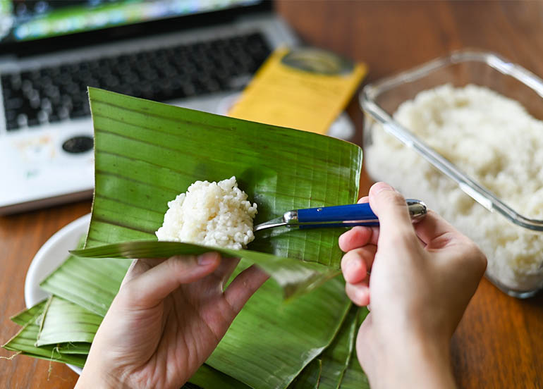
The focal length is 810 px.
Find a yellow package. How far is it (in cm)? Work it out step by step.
Position in the image: (300, 89)
Opposite edges: (228, 112), (365, 72)
Apparent size = sqrt((365 - 228)**2 + (112 - 72)**2) = 143 px
Physical size ~ 17.3 cm
Depth = focal length * physical size / apparent size = 810 * 17.3 / 143 = 98.0 cm
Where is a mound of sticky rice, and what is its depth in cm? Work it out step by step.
Position in the image: (210, 215)
Opposite edges: (164, 220), (256, 212)
Apparent size = sqrt((256 - 164)**2 + (220 - 212)**2) = 92 px
Physical size ~ 7.3 cm
Depth = focal length * physical size / apparent size = 810 * 7.3 / 92 = 64.3 cm
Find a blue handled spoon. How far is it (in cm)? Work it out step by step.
Position in the image: (337, 215)
Opposite edges: (255, 225), (426, 208)
Apparent size = sqrt((426 - 255)**2 + (225 - 208)**2) = 172 px
Physical size ~ 13.4 cm
Depth = focal length * physical size / apparent size = 810 * 13.4 / 172 = 63.1 cm
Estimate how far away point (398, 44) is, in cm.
111.9
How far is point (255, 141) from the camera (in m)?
0.67
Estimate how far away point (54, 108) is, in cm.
94.5
